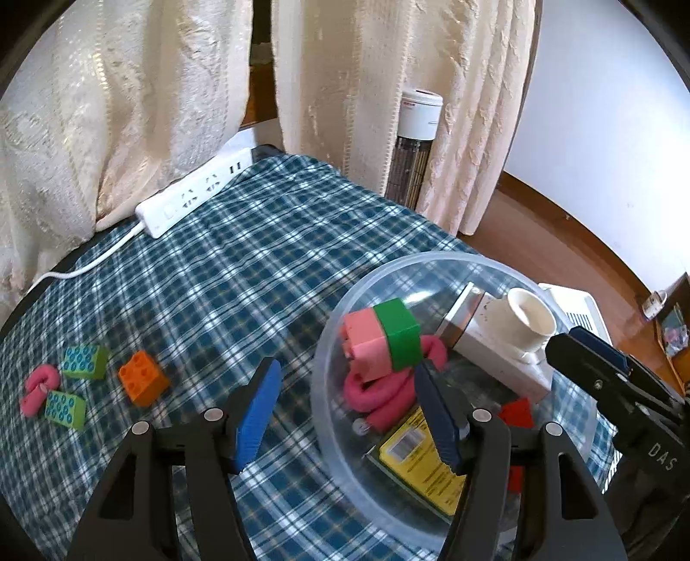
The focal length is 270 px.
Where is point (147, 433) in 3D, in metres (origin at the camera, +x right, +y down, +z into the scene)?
(-0.061, 0.044, 0.056)

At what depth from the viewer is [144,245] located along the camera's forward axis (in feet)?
0.84

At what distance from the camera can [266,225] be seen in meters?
0.28

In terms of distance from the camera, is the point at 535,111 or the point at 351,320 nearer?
the point at 351,320

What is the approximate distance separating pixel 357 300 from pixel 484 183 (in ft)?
4.23

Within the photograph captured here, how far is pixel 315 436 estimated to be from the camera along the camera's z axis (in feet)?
0.50

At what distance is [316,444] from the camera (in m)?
0.15

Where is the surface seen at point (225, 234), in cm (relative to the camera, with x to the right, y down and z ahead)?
(-13.3, -6.4, 26.7)

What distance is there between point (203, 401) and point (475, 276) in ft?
0.84

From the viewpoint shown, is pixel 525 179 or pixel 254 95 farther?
pixel 525 179

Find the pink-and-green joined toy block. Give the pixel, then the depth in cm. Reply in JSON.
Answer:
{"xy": [382, 340], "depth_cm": 14.1}

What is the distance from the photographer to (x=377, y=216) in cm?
29.5

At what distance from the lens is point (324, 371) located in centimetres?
14.7

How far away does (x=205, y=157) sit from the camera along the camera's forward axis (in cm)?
27.2

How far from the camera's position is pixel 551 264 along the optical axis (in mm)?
1417

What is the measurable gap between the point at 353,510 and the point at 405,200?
2.088 ft

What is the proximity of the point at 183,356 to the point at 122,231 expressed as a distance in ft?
0.83

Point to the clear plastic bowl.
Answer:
[327, 414]

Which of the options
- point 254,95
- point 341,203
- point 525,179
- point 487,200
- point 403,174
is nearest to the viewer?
point 341,203
